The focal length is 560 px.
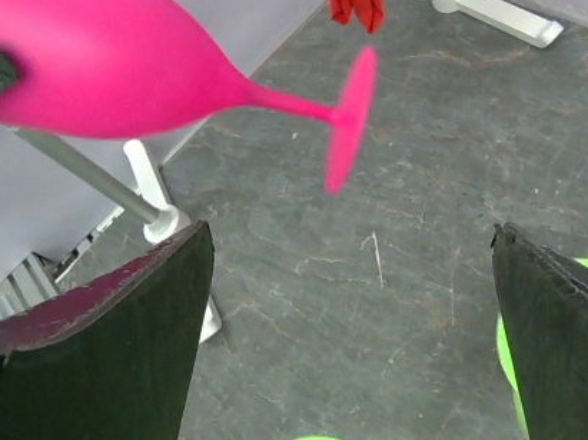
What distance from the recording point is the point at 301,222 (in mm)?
698

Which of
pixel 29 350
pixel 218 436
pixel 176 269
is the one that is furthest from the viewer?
pixel 218 436

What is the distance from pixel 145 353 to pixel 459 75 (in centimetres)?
66.8

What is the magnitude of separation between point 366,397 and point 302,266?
0.172 meters

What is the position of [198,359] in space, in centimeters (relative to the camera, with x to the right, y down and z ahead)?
(-10.8, 16.0, 67.4)

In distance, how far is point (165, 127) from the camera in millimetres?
256

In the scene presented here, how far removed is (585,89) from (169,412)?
0.634 m

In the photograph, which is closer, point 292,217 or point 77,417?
point 77,417

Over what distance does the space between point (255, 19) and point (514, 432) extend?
2.327 ft

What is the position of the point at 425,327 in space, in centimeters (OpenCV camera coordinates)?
(13.5, 11.0, 56.9)

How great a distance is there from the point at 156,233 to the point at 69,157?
6.37 inches

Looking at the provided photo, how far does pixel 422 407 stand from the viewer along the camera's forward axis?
537 mm

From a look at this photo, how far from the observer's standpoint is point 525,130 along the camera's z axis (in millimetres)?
615

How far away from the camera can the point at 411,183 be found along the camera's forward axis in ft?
2.141

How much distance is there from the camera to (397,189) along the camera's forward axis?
65.8 cm

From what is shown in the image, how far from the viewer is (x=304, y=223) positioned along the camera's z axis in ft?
2.282

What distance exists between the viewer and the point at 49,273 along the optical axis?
2.826 feet

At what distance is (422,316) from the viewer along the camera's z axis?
576mm

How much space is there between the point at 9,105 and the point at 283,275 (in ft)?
1.518

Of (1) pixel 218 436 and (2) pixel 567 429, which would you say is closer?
(2) pixel 567 429

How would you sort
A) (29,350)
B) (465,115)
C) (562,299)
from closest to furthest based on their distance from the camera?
(29,350) → (562,299) → (465,115)

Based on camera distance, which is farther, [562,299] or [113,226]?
[113,226]

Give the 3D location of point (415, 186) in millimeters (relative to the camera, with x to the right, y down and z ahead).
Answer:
(144, -40, 648)
